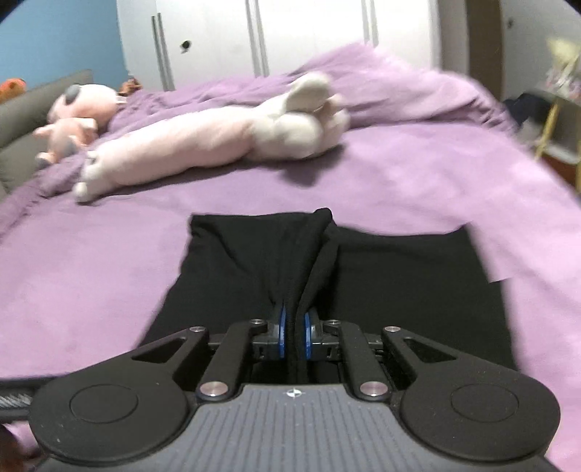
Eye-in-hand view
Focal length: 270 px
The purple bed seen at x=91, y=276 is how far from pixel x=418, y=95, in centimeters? The direct distance between pixel x=418, y=95 and the purple bed seen at x=91, y=276 works out to 84.9 cm.
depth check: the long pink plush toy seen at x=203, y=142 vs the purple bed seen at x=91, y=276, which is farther Ranking the long pink plush toy seen at x=203, y=142 and the purple bed seen at x=91, y=276 by depth, the farther comes out as the long pink plush toy.
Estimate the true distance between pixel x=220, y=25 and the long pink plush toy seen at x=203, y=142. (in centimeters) Straight-line distance, pixel x=220, y=25 to the long pink plush toy seen at x=203, y=142: 175.2 cm.
